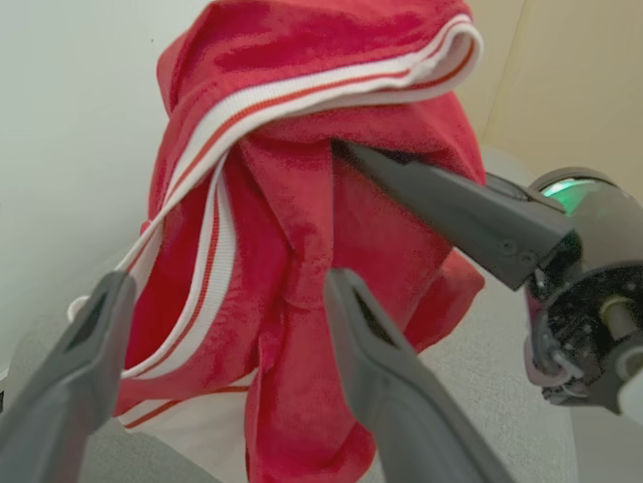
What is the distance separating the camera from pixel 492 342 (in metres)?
0.54

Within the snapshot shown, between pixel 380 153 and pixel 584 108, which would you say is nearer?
pixel 380 153

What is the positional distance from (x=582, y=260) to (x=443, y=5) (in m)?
0.10

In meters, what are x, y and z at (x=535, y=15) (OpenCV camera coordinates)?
(0.461, -0.498, 1.140)

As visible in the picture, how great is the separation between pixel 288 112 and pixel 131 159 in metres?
0.81

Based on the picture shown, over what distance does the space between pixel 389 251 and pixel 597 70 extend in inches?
44.92

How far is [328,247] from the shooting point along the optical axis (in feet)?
0.54

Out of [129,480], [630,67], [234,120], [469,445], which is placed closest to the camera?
[469,445]

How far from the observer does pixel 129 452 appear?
403 millimetres

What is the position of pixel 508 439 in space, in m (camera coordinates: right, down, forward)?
(0.157, 0.170, 0.436)

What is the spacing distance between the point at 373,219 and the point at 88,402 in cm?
12.7

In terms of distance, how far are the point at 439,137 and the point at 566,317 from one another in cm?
8.0

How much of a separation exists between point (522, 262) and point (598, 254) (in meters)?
0.03

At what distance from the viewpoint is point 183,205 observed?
0.495ft

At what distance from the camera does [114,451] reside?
0.41 meters

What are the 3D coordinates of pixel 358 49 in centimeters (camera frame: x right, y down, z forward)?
(1.2, -6.2, 15.8)

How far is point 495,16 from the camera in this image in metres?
1.19

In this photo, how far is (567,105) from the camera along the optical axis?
1.16 meters

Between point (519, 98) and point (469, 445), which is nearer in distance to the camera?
point (469, 445)

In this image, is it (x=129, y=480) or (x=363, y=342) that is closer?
(x=363, y=342)

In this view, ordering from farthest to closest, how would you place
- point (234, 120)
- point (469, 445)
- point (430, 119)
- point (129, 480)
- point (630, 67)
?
point (630, 67), point (129, 480), point (430, 119), point (234, 120), point (469, 445)

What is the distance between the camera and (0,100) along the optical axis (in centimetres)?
55.7

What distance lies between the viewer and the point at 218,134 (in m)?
0.14
